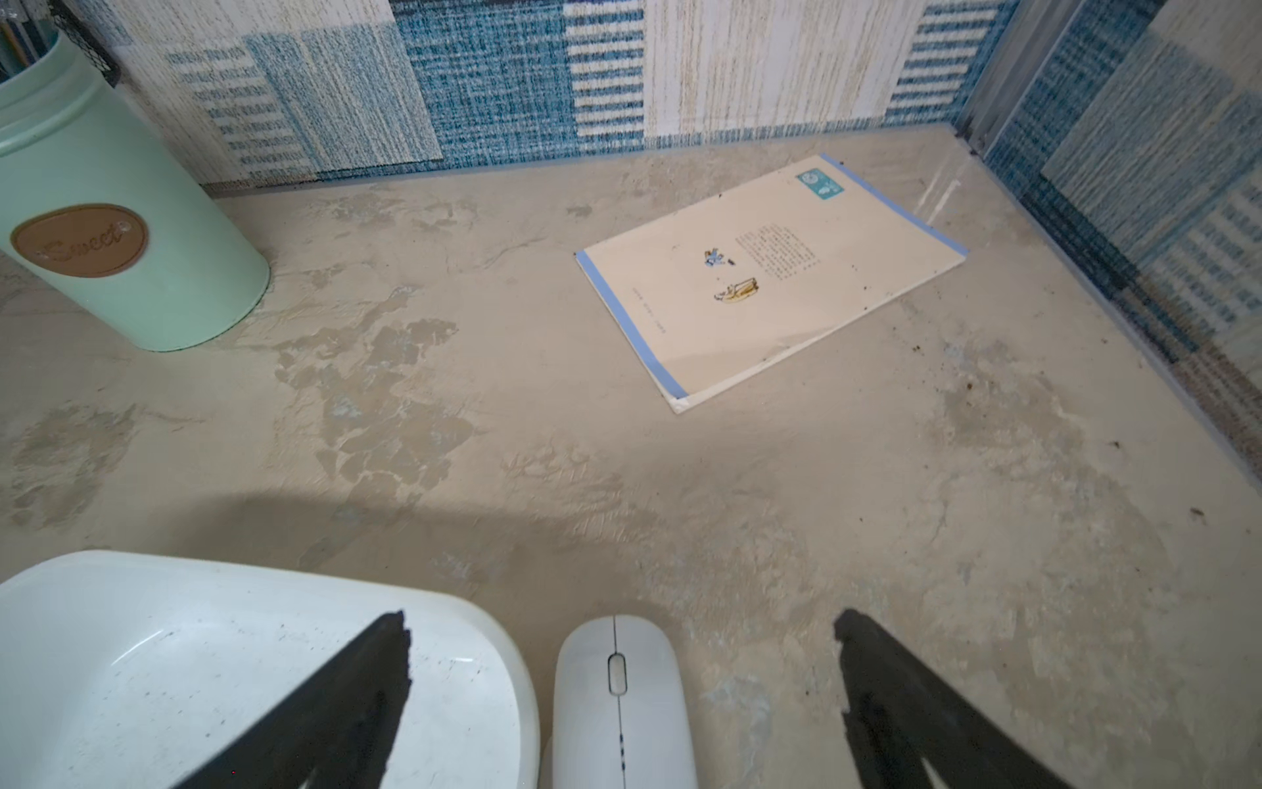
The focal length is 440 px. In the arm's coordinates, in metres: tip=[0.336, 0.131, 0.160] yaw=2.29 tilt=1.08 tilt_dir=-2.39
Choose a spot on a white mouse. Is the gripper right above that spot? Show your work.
White mouse: at (620, 713)
Where the gripper would land: (641, 686)
Error right in the picture: about -0.009 m
Error up in the picture: about -0.009 m
Picture right, in the arm's axes = (cos(yaw), sin(yaw)) = (cos(2.29), sin(2.29)) = (-0.659, 0.752)
Picture up, in the arm's axes = (-sin(yaw), cos(yaw)) = (-0.752, -0.659)
Move = error right * picture right + error up * picture up = -0.009 * (-0.659, 0.752) + (-0.009) * (-0.752, -0.659) = (0.013, -0.001) m
New position = tip + move = (0.336, 0.131) + (0.013, -0.001) = (0.349, 0.130) m
Length of the move = sqrt(0.013^2 + (-0.001)^2) = 0.013 m
Lined up (within 0.02 m)? 0.013 < 0.02, so yes
